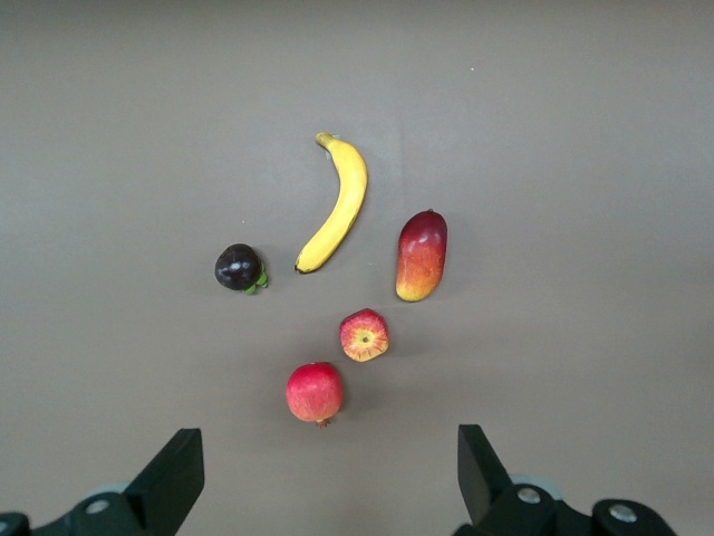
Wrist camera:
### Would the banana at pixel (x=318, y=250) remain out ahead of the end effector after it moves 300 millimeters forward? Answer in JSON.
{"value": true}

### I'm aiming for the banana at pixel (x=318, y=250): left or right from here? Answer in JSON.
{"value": "left"}

